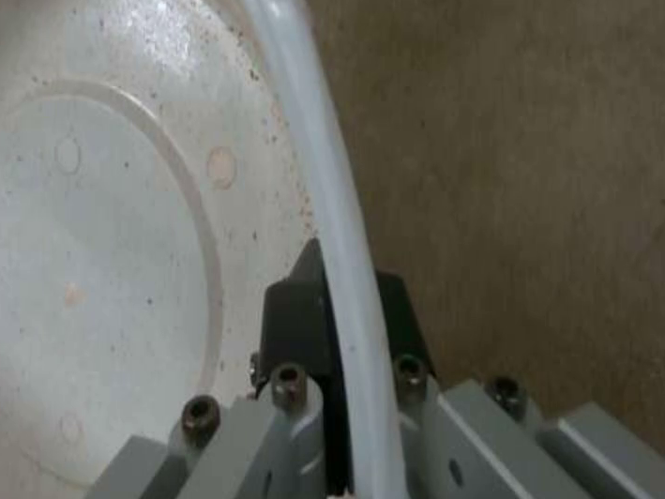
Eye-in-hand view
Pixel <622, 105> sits 0.588 m from the camera.
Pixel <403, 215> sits 0.697 m from the camera.
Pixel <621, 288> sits 0.621 m from the camera.
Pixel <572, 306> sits 0.644 m from the camera.
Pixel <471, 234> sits 0.670 m from the camera.
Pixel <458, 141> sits 0.656 m from the camera.
